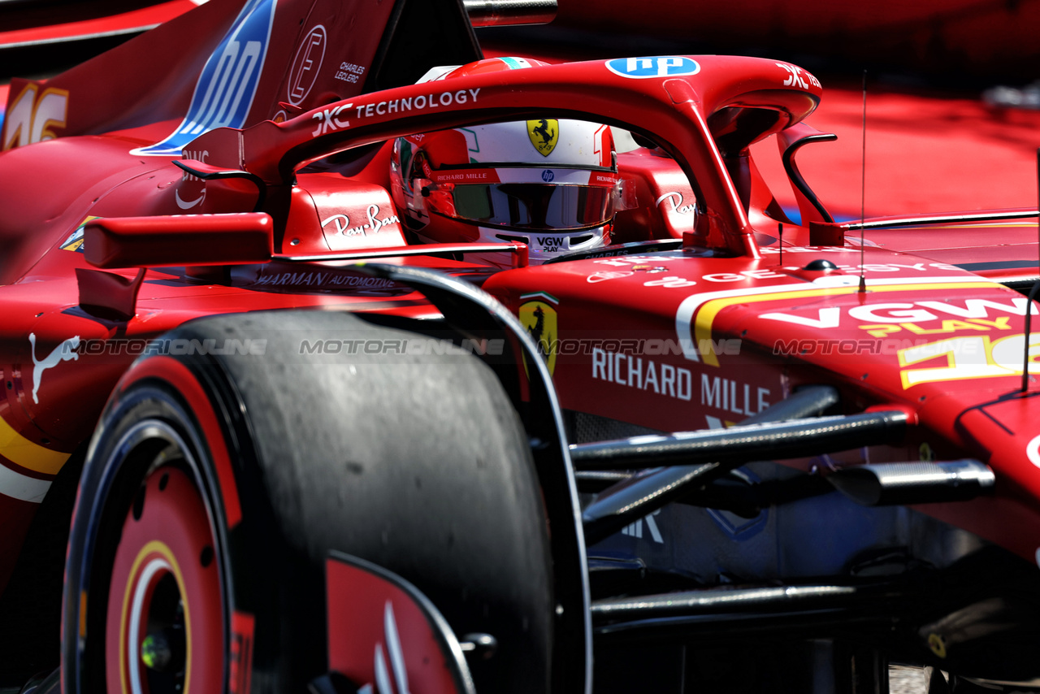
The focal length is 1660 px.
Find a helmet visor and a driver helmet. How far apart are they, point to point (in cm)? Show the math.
Helmet visor: at (535, 204), depth: about 193.4 cm
Driver helmet: at (511, 181), depth: about 191.9 cm
Gap in the image plane: about 3.7 cm
Depth gap = 193.4 - 191.9 = 1.5 cm
Total distance = sqrt(gap in the image plane^2 + depth gap^2) = sqrt(3.7^2 + 1.5^2) = 4.0 cm
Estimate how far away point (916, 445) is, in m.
1.262
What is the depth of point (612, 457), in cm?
123.4
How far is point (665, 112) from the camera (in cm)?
160.3
